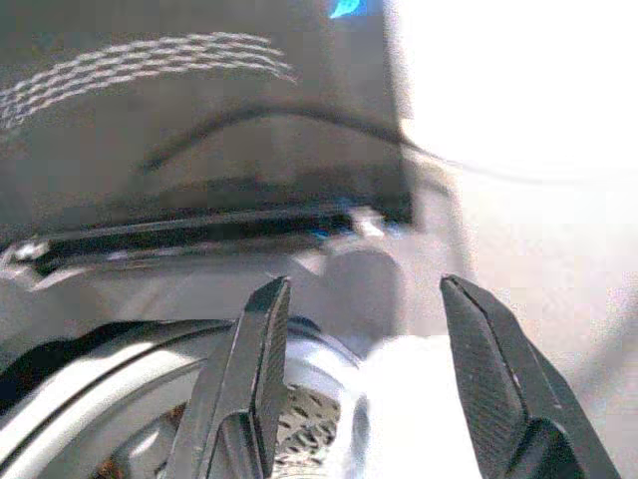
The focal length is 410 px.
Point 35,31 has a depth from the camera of 28.9 cm.
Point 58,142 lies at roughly 34.4 cm from the camera.
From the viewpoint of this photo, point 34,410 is 40.0 cm away.
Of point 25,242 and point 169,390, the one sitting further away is point 169,390.
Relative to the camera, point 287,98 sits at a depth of 28.6 cm.
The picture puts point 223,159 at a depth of 32.8 cm.
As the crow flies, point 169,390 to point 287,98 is 36.5 cm.
